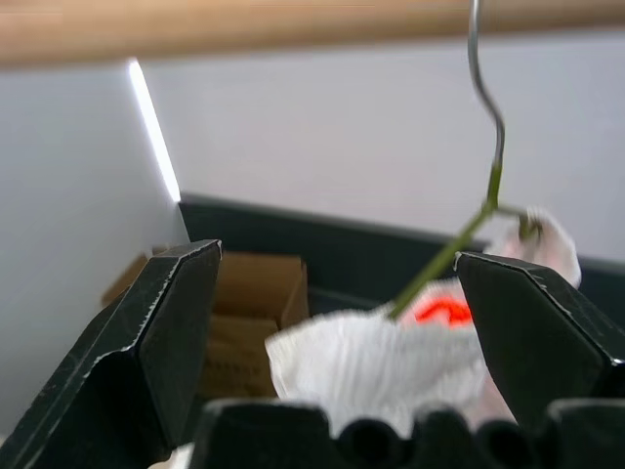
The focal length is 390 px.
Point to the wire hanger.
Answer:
(459, 245)

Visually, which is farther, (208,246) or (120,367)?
(208,246)

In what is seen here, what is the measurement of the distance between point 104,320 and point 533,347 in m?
0.078

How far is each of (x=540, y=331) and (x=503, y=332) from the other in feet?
0.040

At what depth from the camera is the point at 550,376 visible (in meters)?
0.069

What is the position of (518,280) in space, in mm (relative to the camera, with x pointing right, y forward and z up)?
(43, 79, -10)

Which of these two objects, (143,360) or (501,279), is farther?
(501,279)

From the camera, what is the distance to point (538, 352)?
2.84 inches

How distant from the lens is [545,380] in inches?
2.77

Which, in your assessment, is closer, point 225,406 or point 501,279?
point 225,406

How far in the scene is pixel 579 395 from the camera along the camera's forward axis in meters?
0.063

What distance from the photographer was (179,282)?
0.072 meters

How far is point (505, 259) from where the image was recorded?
0.090m

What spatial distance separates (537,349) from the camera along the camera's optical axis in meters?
0.072

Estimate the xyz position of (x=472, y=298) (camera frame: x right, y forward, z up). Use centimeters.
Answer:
(4.3, 10.0, -1.7)

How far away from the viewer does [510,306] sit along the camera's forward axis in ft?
0.267
